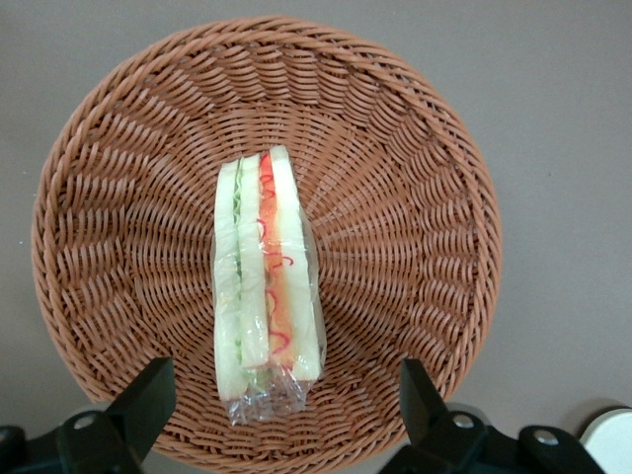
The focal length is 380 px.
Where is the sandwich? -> In the round basket
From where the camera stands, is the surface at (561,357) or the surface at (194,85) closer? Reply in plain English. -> Looking at the surface at (561,357) and the surface at (194,85), the camera sits closer to the surface at (194,85).
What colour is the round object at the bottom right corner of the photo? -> White
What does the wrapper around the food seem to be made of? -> Clear plastic
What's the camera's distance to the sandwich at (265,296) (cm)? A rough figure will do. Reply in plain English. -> The sandwich at (265,296) has a depth from the camera of 18 centimeters.
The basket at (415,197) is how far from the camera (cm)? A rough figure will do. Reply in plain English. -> The basket at (415,197) appears at a camera distance of 27 centimeters.
